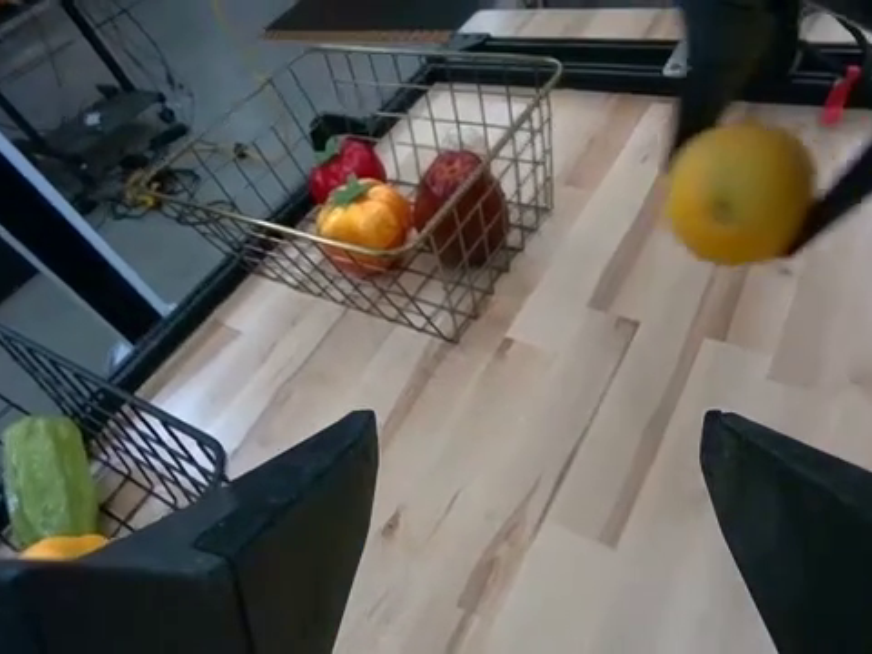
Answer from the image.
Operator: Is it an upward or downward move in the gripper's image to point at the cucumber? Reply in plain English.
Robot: Shift down.
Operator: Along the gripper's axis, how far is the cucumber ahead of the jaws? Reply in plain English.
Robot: Around 9.0in to go.
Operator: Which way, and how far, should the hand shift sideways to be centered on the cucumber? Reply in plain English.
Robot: Roughly 11.8in left.
